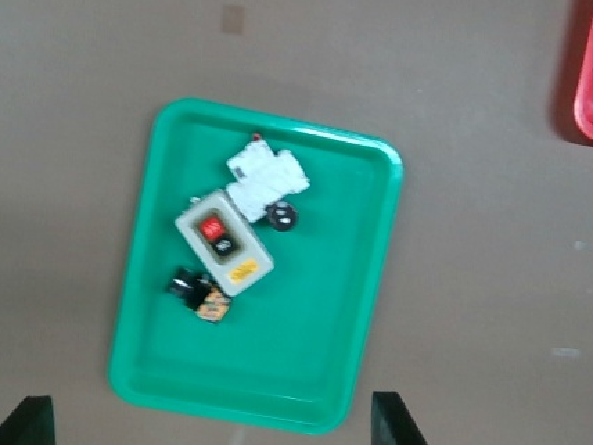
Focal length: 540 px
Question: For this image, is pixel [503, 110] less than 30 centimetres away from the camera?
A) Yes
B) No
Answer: B)

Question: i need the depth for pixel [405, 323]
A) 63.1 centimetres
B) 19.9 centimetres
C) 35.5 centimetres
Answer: A)

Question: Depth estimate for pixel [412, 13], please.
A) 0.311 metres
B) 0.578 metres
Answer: B)

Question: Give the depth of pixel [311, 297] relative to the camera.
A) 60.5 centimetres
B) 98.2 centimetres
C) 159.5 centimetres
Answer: A)

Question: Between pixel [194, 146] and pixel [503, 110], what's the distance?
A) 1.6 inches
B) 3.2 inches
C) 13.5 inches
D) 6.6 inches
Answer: C)

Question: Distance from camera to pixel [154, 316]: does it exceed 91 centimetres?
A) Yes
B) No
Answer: B)

